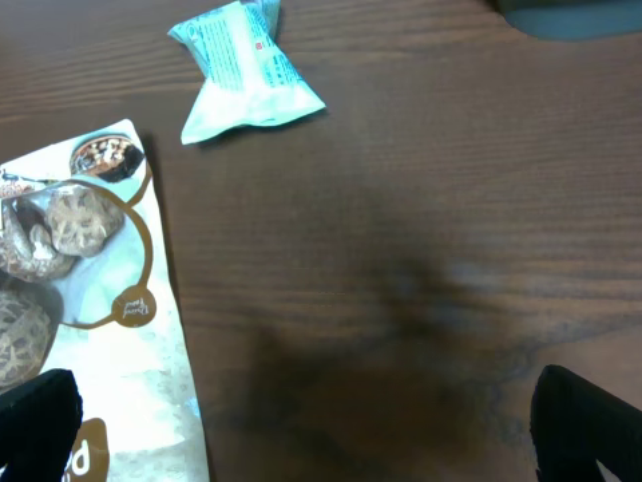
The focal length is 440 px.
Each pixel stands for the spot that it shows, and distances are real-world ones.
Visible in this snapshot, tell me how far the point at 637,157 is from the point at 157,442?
0.272 meters

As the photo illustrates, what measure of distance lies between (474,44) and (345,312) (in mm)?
196

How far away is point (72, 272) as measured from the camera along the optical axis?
231 millimetres

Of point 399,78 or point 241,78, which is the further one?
point 399,78

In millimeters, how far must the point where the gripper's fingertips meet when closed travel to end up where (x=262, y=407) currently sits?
113

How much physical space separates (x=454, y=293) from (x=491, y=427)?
5.9cm

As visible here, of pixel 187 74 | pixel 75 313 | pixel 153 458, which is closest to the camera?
pixel 153 458

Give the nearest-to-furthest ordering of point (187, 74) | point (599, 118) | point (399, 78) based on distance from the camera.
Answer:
point (599, 118) → point (399, 78) → point (187, 74)

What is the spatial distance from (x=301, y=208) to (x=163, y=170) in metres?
0.099

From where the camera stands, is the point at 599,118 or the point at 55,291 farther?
the point at 599,118

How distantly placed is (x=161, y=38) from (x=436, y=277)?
11.44 inches

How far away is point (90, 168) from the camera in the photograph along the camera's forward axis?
9.79 inches

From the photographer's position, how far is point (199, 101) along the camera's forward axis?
257mm

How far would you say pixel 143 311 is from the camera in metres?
0.222

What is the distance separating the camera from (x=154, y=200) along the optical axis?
254mm

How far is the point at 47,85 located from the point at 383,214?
0.985 ft

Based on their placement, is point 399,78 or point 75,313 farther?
point 399,78

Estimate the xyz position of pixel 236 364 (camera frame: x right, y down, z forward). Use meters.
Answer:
(-0.042, 0.060, 0.208)

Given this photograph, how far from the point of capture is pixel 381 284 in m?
0.218

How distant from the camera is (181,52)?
33.0cm

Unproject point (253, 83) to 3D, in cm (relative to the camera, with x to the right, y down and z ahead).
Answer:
(-4.1, -9.3, 25.6)

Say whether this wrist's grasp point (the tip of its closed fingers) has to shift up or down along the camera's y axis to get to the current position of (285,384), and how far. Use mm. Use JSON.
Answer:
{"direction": "down", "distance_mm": 33}

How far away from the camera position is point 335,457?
0.185m

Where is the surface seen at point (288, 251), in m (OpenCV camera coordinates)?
(-0.018, 0.005, 0.234)

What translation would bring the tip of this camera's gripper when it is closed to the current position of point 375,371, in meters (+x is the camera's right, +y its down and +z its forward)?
(0.033, 0.025, 0.104)

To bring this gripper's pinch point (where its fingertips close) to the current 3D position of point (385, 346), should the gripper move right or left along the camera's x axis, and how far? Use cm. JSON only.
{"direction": "right", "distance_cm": 3.9}

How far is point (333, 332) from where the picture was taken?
0.210m
